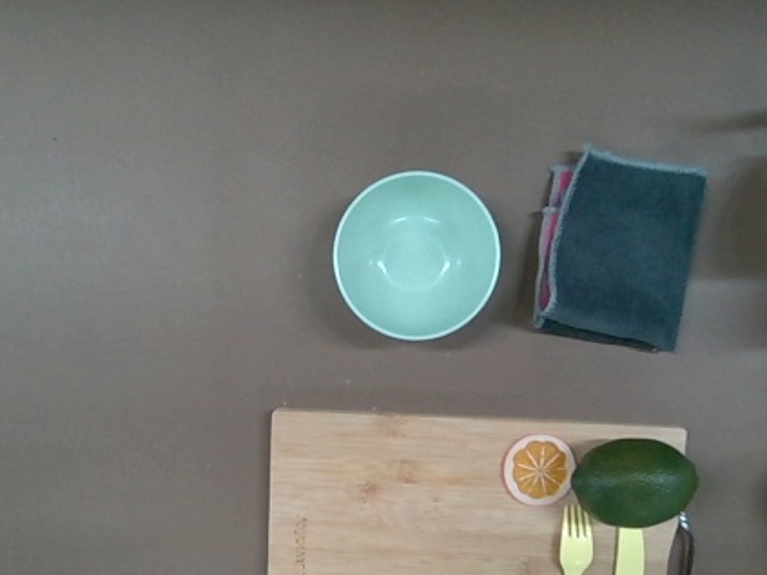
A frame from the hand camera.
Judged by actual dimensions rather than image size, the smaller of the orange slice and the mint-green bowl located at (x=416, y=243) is the orange slice.
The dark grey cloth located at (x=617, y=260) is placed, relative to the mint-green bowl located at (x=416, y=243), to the right in this shot.
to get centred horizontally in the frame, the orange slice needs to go left.
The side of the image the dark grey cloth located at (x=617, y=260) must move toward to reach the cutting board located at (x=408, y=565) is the left.
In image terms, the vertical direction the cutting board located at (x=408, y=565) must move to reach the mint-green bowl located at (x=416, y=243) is up.
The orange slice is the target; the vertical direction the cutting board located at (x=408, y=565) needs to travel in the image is up.
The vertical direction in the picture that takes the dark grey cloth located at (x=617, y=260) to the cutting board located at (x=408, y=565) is down.
